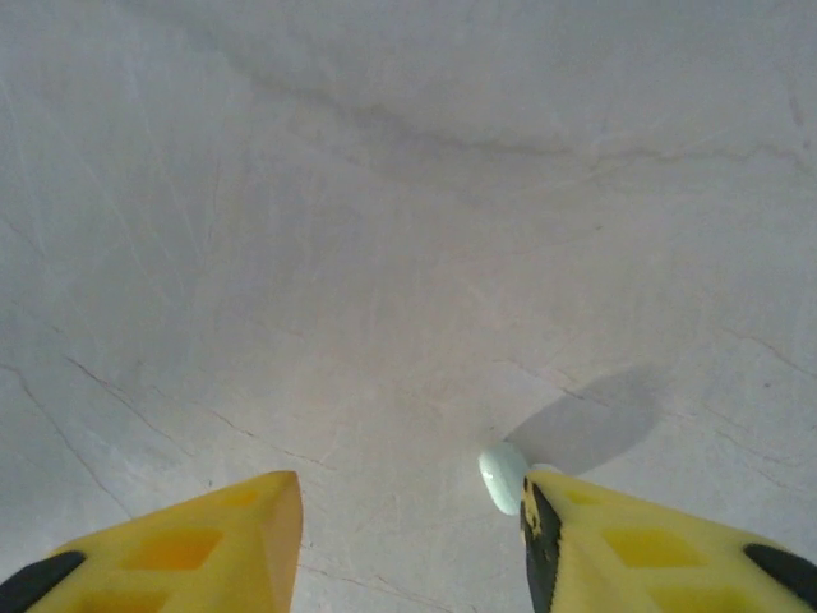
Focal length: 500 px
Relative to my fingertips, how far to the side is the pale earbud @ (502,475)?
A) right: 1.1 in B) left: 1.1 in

A) right: 1.1 in

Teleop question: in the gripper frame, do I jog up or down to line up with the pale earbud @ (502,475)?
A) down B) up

A) down

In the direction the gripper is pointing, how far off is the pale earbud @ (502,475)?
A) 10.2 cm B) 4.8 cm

B) 4.8 cm

